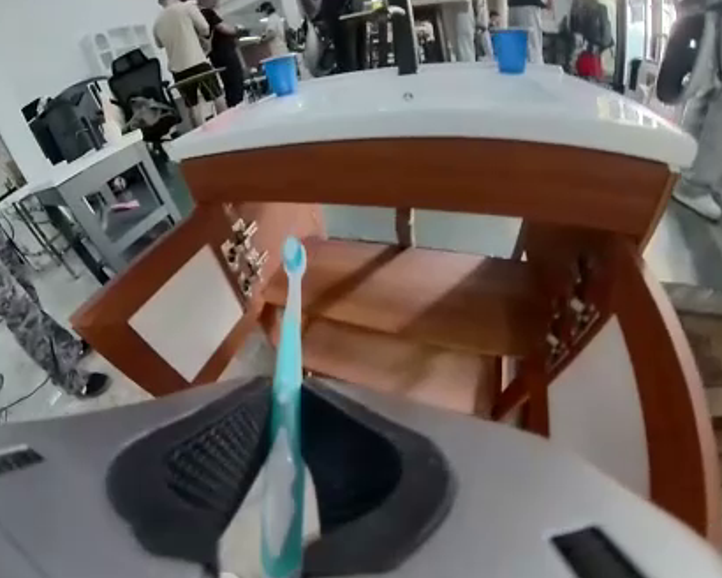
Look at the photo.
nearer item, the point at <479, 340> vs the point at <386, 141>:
the point at <386, 141>
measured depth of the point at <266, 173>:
277 mm
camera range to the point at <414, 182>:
243 mm
